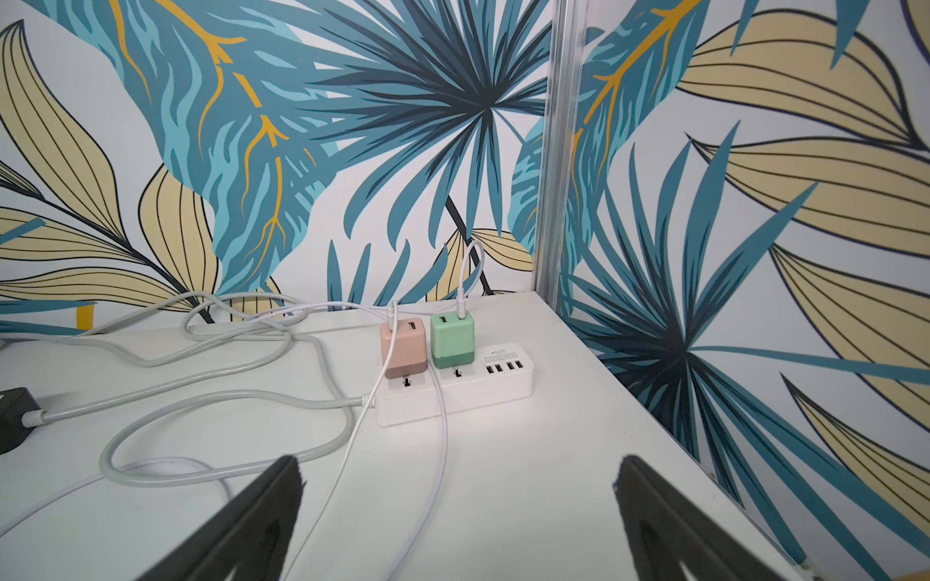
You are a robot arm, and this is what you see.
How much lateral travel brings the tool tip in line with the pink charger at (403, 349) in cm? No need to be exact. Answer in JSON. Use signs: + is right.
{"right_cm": -5}

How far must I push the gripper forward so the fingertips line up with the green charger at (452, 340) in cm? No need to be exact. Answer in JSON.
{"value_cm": 20}

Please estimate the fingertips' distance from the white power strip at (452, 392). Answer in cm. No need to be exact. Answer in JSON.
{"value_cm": 22}

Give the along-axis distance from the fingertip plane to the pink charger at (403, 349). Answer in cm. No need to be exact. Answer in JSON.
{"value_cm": 18}

